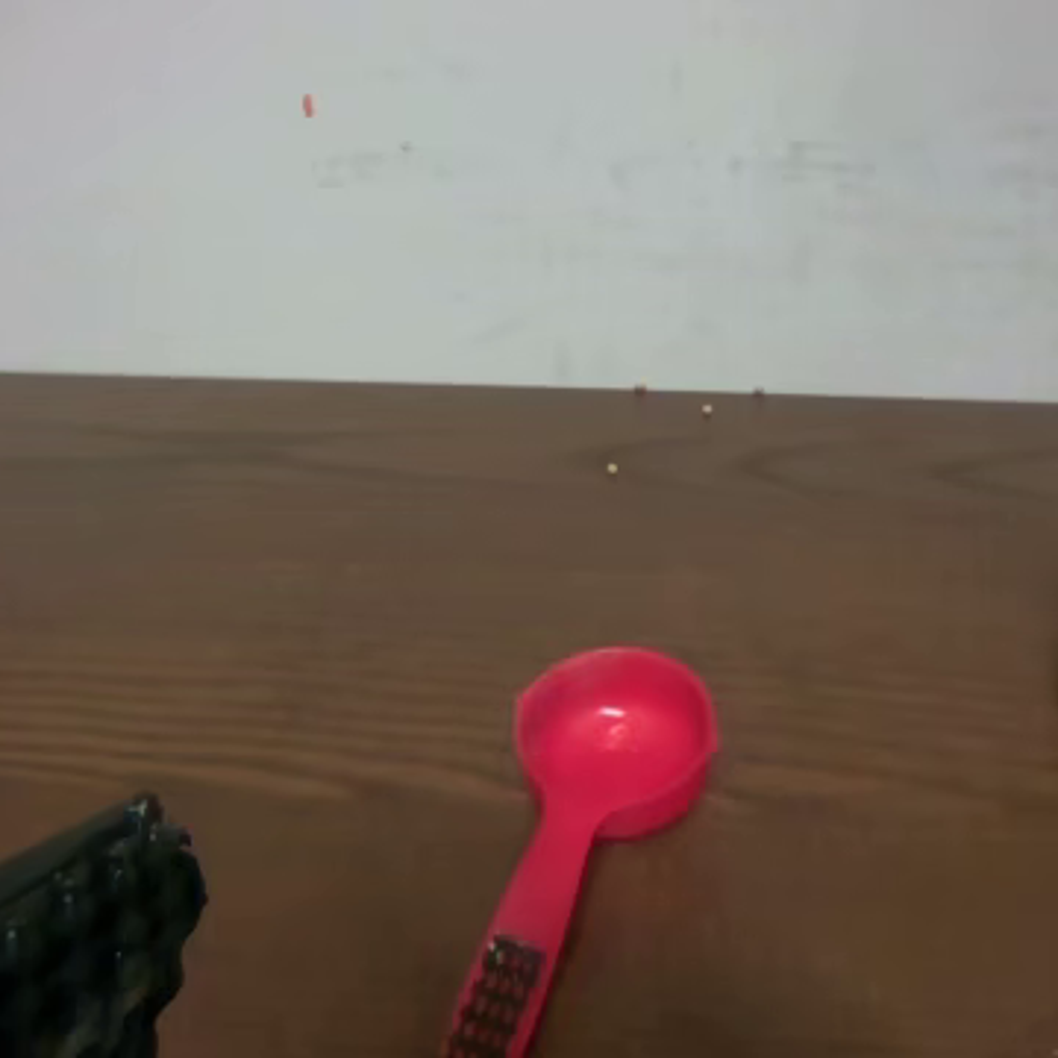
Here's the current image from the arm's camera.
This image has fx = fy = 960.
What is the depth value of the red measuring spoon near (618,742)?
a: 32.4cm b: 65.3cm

a: 32.4cm

